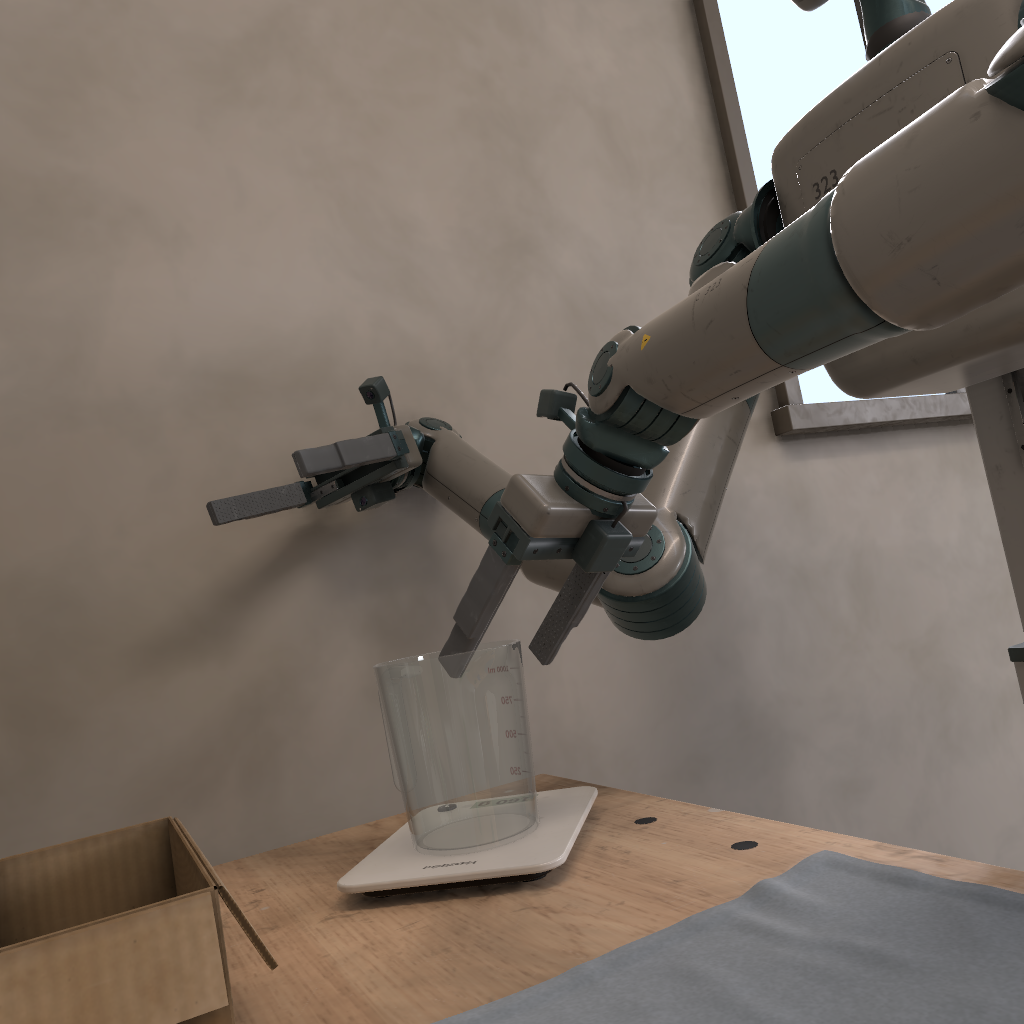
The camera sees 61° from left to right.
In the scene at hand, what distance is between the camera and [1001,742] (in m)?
1.467

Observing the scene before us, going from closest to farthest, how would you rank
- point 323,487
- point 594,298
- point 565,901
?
1. point 565,901
2. point 323,487
3. point 594,298

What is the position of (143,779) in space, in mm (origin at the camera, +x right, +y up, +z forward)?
(-380, -275, 894)

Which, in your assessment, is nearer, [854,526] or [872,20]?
[872,20]

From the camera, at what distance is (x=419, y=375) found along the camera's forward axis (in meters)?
1.110

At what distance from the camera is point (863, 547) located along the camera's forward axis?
1.404m

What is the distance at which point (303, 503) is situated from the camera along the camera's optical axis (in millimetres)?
956

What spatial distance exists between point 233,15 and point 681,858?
1089 millimetres

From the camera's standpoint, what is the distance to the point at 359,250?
3.621 ft

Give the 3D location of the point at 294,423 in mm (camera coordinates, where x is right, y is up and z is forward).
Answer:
(-257, 105, 1028)

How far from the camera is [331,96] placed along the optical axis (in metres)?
1.124

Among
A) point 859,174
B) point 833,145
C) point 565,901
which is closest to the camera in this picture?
point 859,174

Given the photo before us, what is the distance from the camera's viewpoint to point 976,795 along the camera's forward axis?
142.0 cm

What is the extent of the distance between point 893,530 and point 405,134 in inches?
38.70

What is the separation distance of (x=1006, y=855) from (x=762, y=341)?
1.349 metres

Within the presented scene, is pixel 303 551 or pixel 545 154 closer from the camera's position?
pixel 303 551

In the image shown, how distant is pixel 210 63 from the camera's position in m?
1.059

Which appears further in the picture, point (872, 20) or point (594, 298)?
point (594, 298)

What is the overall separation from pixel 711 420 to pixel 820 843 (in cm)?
42.6

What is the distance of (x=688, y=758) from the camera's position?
1189 millimetres

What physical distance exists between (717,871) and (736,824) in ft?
0.333

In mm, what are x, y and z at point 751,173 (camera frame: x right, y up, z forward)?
(385, 544, 1396)

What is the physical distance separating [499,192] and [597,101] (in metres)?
0.254
